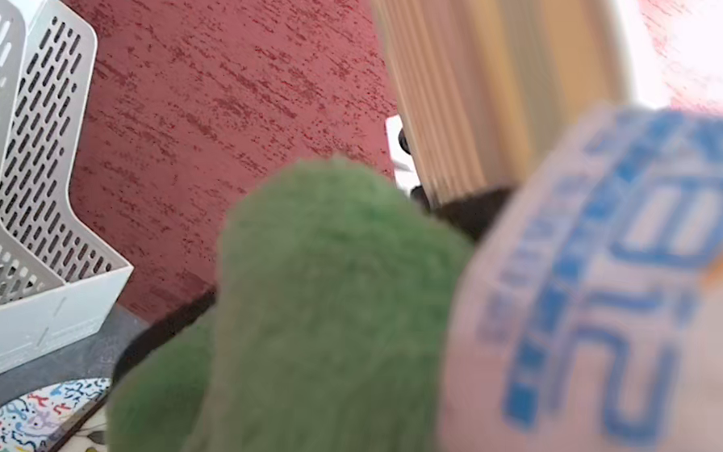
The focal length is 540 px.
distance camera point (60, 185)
about 738 millimeters
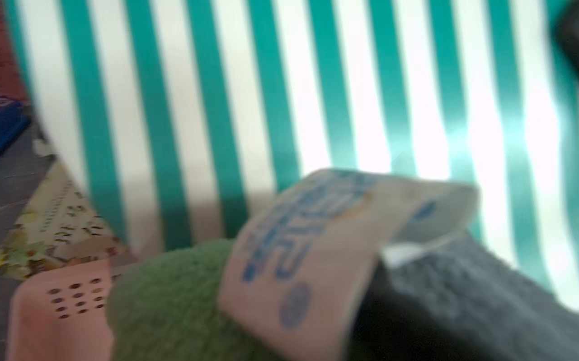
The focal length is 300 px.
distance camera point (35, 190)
about 348 millimeters
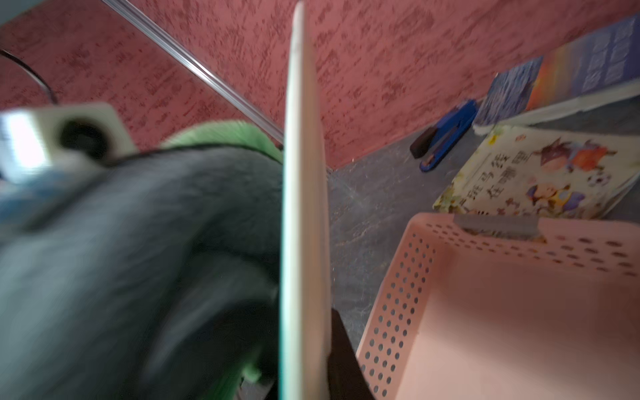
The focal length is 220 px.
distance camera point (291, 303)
about 64 millimeters
